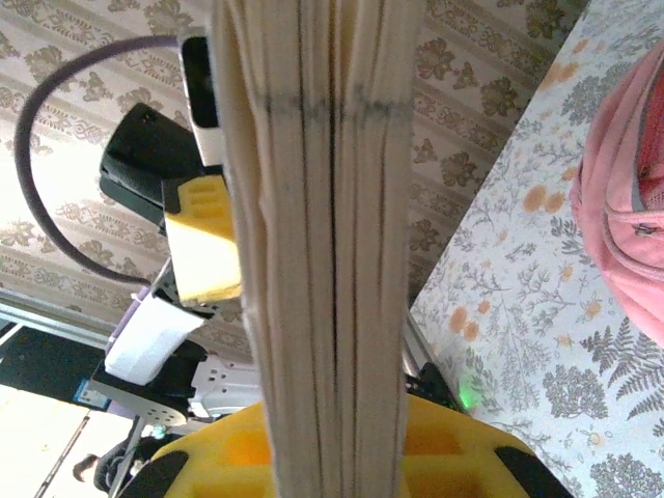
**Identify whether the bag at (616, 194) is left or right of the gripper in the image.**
Right, no doubt.

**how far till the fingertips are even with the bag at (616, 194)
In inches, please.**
Estimated 8.1 in.

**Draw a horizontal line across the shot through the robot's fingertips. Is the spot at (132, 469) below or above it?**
The spot at (132, 469) appears below the robot's fingertips in the shot.

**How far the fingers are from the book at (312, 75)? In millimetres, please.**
Around 71 mm to the book at (312, 75).

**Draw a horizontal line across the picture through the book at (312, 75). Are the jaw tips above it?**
No.

